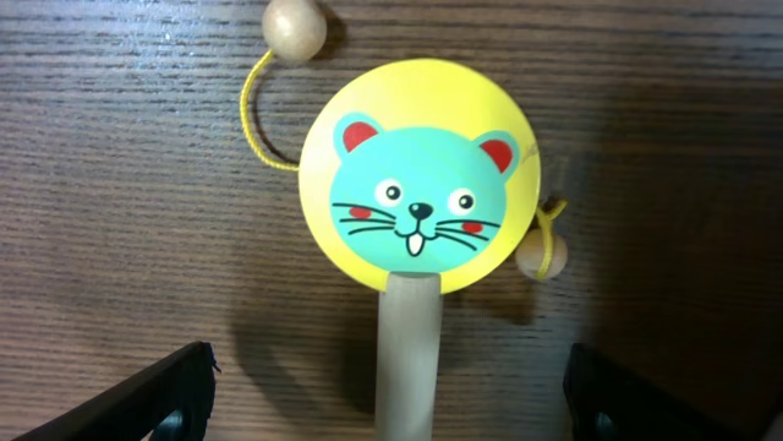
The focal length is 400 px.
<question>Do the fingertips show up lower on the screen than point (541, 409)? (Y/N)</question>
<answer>N</answer>
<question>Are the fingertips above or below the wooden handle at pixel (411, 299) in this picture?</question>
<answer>below</answer>
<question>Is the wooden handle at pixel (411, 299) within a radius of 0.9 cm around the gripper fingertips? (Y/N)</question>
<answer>N</answer>
